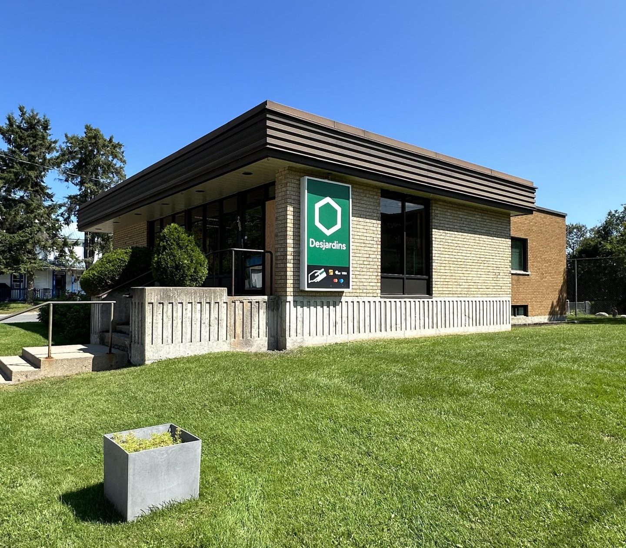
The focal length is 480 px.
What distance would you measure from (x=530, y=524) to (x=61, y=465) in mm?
3390

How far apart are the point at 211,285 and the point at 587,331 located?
944 centimetres

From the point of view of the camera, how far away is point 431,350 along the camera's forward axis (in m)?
8.14

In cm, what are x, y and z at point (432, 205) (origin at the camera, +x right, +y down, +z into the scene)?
(292, -168, 1165)

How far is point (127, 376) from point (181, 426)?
8.17ft

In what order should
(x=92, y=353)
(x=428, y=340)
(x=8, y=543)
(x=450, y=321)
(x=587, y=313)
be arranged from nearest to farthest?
(x=8, y=543)
(x=92, y=353)
(x=428, y=340)
(x=450, y=321)
(x=587, y=313)

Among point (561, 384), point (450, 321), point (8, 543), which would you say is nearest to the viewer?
point (8, 543)

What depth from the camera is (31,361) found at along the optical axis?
765 centimetres

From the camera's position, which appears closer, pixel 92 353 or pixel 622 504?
pixel 622 504

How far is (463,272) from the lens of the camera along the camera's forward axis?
12.2 m

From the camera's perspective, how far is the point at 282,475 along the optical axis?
3.52 meters

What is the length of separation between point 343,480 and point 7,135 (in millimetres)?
39990

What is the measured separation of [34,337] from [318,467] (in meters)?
10.5

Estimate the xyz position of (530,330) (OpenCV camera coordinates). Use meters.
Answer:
(5.68, 1.47, 12.49)

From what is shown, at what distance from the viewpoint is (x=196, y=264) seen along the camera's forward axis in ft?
27.8

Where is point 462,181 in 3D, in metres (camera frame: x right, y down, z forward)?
(3.64, -2.25, 11.62)

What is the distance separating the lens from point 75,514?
3.00m

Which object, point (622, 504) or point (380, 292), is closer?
point (622, 504)

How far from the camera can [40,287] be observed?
4684 centimetres

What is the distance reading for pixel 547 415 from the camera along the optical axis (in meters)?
4.59

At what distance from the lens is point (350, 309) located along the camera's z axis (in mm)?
9742

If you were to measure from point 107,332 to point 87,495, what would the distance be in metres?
6.98

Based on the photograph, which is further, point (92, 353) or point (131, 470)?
point (92, 353)
